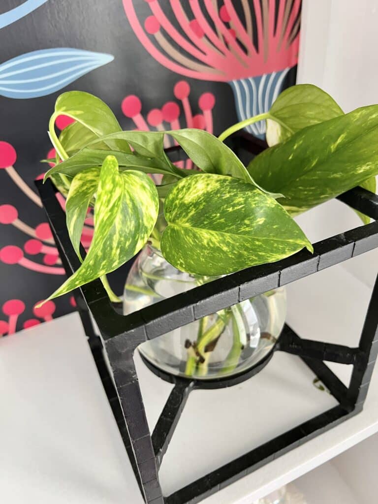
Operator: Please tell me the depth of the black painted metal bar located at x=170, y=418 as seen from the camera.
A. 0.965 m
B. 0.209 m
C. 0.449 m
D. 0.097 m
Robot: C. 0.449 m
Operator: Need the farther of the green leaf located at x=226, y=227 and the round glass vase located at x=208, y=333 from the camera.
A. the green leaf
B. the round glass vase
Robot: B. the round glass vase
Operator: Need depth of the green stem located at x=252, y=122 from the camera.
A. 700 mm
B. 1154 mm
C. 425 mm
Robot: C. 425 mm
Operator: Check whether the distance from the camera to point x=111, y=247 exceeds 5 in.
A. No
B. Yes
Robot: B. Yes
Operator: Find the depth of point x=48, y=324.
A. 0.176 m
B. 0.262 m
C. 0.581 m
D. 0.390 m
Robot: C. 0.581 m
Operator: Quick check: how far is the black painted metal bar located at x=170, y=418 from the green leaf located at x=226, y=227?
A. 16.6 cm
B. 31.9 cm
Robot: A. 16.6 cm
